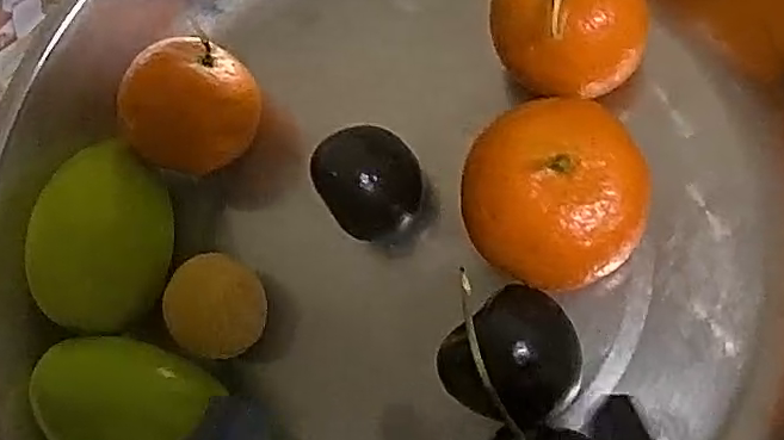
the metal bowl located at <773, 327> to the dark cherry located at <528, 342> straight line (cm): 6.0
the dark cherry located at <528, 342> est. width (cm): 2.8
